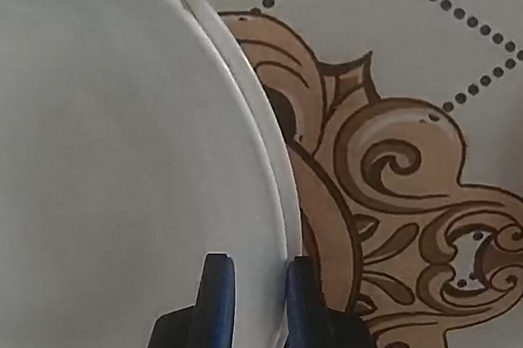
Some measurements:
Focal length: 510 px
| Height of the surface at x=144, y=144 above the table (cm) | 1.6 |
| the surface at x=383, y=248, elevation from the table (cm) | 0.0 |
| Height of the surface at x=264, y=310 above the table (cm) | 3.8 |
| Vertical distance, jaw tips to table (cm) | 3.9 |
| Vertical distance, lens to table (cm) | 15.4 |
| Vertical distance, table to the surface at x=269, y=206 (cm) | 3.8 |
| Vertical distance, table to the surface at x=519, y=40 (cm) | 0.0 |
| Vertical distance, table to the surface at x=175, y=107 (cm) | 2.3 |
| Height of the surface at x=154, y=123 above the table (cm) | 1.8 |
